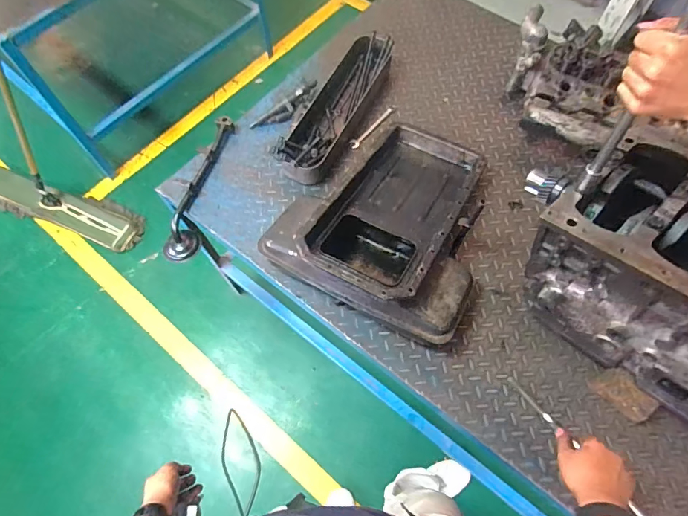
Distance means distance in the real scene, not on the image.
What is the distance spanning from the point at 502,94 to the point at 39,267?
1.730 m

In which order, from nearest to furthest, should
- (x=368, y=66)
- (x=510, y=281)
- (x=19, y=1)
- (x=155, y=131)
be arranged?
1. (x=510, y=281)
2. (x=368, y=66)
3. (x=19, y=1)
4. (x=155, y=131)

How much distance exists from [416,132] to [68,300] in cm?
141.2

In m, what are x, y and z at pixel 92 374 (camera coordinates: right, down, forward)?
(-0.906, 0.419, 1.432)

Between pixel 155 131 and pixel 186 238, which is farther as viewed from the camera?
pixel 155 131

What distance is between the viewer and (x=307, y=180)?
0.999m

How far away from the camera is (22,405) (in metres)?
1.371

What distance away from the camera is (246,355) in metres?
1.481

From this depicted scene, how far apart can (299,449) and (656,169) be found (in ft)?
3.892

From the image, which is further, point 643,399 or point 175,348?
point 175,348

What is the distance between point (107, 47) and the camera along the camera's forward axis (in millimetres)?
1712

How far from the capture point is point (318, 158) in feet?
3.192

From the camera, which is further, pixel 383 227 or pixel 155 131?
pixel 155 131

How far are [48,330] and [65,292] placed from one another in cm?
15.4

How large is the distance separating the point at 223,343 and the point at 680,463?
1.301m

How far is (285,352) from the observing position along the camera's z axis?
146.8cm

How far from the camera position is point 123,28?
1.684m

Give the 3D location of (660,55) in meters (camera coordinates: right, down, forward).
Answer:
(0.343, -0.218, 0.480)

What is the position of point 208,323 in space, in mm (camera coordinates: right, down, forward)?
(-517, 252, 1539)

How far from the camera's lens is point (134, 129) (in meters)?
1.733

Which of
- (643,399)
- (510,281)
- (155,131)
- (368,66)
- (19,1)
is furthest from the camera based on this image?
(155,131)

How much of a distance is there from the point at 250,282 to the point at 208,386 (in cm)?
41.1

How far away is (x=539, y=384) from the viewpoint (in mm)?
809
